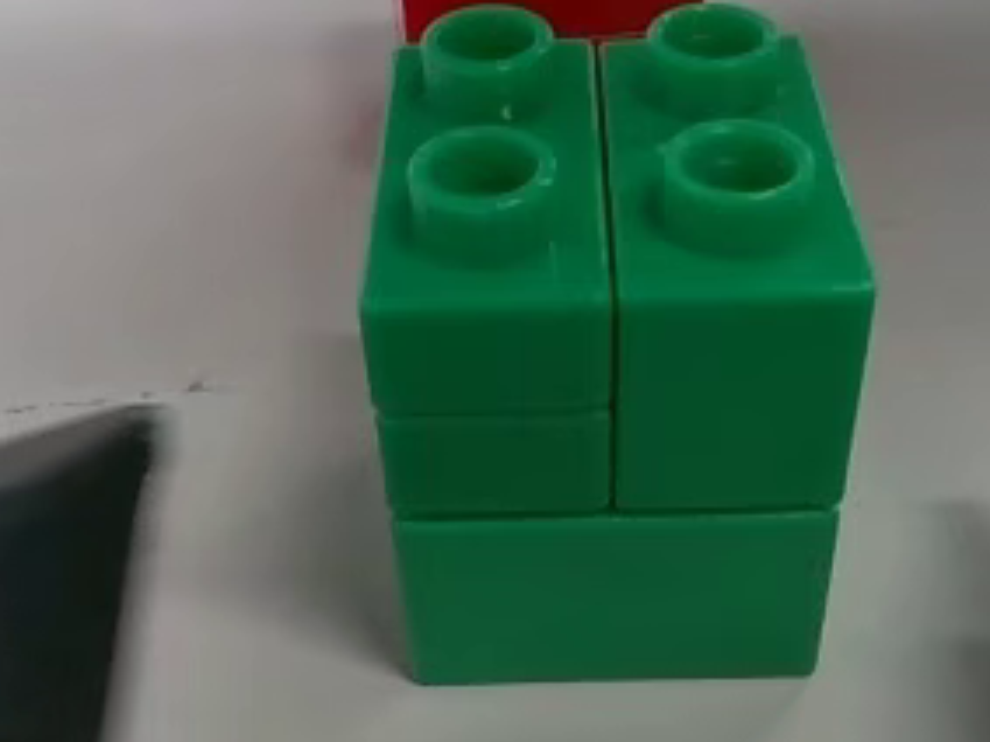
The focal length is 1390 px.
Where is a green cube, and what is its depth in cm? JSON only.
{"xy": [743, 260], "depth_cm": 8.4}
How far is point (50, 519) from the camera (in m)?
0.087
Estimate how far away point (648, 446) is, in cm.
8.9
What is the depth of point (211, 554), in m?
0.113
